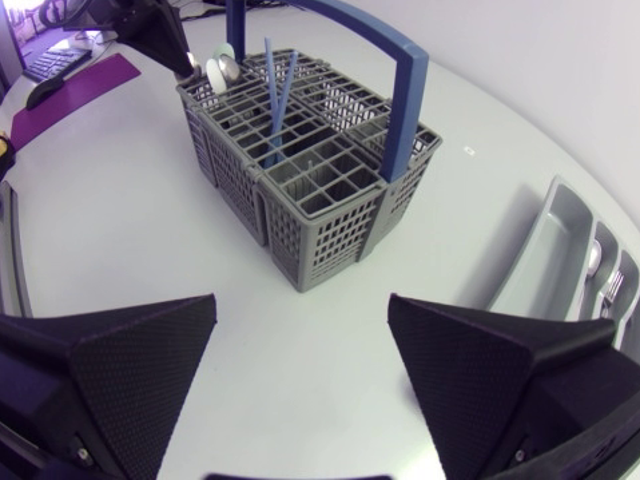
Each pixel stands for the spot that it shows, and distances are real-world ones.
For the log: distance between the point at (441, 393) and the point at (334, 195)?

6.0 inches

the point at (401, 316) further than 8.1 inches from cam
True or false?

false

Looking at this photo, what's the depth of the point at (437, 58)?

23.7 inches

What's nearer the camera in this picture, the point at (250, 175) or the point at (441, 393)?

the point at (441, 393)

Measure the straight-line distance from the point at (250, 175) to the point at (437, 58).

25.9 inches

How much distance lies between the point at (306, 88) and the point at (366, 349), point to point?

9.6 inches

